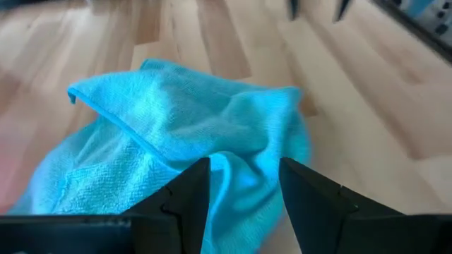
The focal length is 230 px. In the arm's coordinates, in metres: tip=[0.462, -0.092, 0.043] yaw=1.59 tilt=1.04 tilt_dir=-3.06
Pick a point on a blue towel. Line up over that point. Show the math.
Blue towel: pixel (181, 115)
Going straight down, the gripper lands at: (251, 201)
Error right in the picture ≈ -0.049 m
Error up in the picture ≈ 0.064 m
Picture right, in the arm's axes = (cos(yaw), sin(yaw)) = (cos(1.59), sin(1.59)) = (-0.019, 1.000)
Picture up, in the arm's axes = (-sin(yaw), cos(yaw)) = (-1.000, -0.019)
Move = error right × picture right + error up × picture up = -0.049 × (-0.019, 1.000) + 0.064 × (-1.000, -0.019) = (-0.063, -0.050) m
New position = tip + move = (0.462, -0.092) + (-0.063, -0.050) = (0.399, -0.142) m
Length of the move = √((-0.063)² + (-0.050)²) = 0.080 m
Lined up before moving (within 0.02 m)? 0.080 ≥ 0.02, so no
